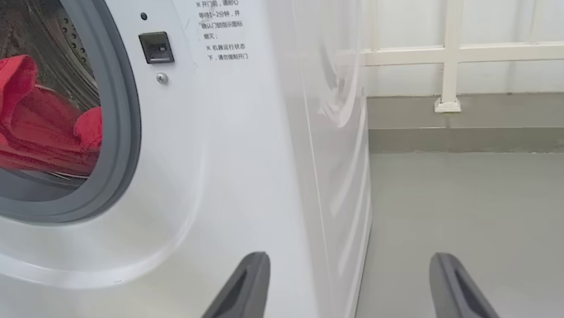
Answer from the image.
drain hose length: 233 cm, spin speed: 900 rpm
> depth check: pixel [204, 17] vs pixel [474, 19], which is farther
pixel [474, 19]
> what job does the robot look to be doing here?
Probably unloading or loading laundry
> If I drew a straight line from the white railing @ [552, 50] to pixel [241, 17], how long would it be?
930 mm
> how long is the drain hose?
233 cm
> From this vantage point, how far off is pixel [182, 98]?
320 mm
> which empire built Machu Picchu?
The Inca Empire built Machu Picchu in the 15th century.
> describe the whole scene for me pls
A white front-loading washing machine stands on the left with its door opening uncovered and red fabric inside the drum. To its right is a bare grey floor with a white railing along the back. Two dark gripper fingers reach in from the bottom edge.
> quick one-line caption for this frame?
A gripper's view of an open white front-loader with red cloth inside, next to a grey floor and a white railing.
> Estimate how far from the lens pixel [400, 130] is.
967 mm
